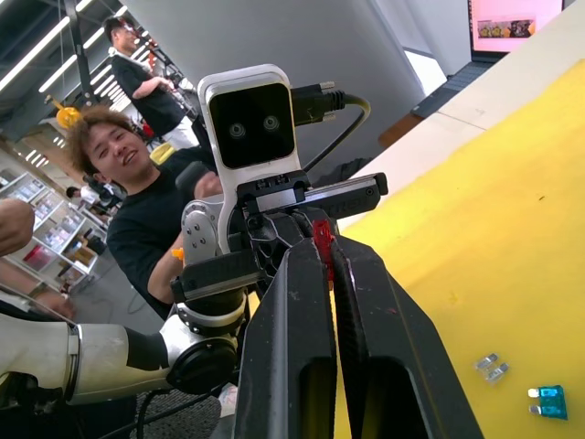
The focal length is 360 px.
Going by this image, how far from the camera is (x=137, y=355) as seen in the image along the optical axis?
31.0 cm

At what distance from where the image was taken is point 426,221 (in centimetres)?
41.1

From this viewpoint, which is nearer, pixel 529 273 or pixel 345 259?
pixel 345 259

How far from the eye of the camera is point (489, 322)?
0.276m

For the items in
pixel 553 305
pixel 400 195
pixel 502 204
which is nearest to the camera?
pixel 553 305

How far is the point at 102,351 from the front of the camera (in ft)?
0.964

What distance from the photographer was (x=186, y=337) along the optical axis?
12.72 inches

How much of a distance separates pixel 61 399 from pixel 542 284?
378 mm

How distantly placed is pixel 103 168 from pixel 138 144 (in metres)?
0.110

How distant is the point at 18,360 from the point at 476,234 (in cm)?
39.7

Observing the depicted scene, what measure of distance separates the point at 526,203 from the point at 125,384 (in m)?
0.395

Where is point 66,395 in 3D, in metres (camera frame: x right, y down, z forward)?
(-0.175, 0.139, 0.274)

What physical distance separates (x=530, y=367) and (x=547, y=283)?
0.221 feet

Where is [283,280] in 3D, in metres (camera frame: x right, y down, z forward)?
(-0.002, 0.013, 0.073)

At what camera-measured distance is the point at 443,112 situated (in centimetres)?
56.6

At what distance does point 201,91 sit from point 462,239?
0.964 ft

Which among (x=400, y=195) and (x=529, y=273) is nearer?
(x=529, y=273)

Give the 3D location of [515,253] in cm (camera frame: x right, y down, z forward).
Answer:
(19.0, 3.2, 30.5)

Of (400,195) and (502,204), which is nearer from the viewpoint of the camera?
(502,204)

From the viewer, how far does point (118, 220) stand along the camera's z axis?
946 millimetres

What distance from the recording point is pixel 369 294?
0.223 feet

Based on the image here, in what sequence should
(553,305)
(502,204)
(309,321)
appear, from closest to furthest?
(309,321) → (553,305) → (502,204)

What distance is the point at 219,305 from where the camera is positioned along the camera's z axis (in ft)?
1.015
